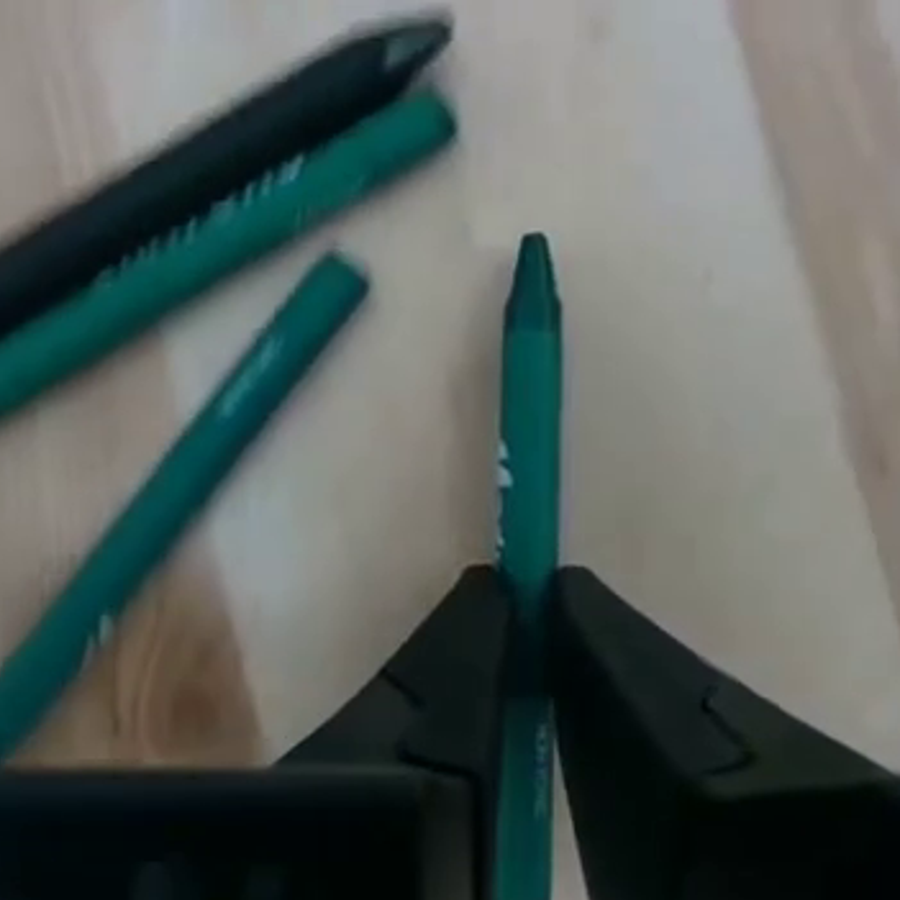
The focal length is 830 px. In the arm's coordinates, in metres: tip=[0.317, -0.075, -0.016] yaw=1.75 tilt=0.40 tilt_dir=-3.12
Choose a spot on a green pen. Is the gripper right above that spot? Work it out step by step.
Green pen: at (526, 411)
Going straight down, the gripper lands at: (534, 614)
Error right in the picture ≈ -0.003 m
Error up in the picture ≈ 0.026 m
Picture right, in the arm's axes = (cos(yaw), sin(yaw)) = (cos(1.75), sin(1.75)) = (-0.178, 0.984)
Picture up, in the arm's axes = (-sin(yaw), cos(yaw)) = (-0.984, -0.178)
Move = error right * picture right + error up * picture up = -0.003 * (-0.178, 0.984) + 0.026 * (-0.984, -0.178) = (-0.025, -0.008) m
Goal = tip + move = (0.317, -0.075) + (-0.025, -0.008) = (0.292, -0.083) m
Length of the move = sqrt((-0.025)^2 + (-0.008)^2) = 0.026 m
Lined up (within 0.02 m)? 0.026 >= 0.02, so no
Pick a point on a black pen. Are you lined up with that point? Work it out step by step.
Black pen: at (16, 283)
Going straight down, the gripper lands at: (534, 614)
Error right in the picture ≈ -0.063 m
Error up in the picture ≈ 0.041 m
Picture right, in the arm's axes = (cos(yaw), sin(yaw)) = (cos(1.75), sin(1.75)) = (-0.178, 0.984)
Picture up, in the arm's axes = (-sin(yaw), cos(yaw)) = (-0.984, -0.178)
Move = error right * picture right + error up * picture up = -0.063 * (-0.178, 0.984) + 0.041 * (-0.984, -0.178) = (-0.029, -0.069) m
Goal = tip + move = (0.317, -0.075) + (-0.029, -0.069) = (0.288, -0.144) m
Length of the move = sqrt((-0.029)^2 + (-0.069)^2) = 0.075 m
Lined up (within 0.02 m)? 0.075 >= 0.02, so no
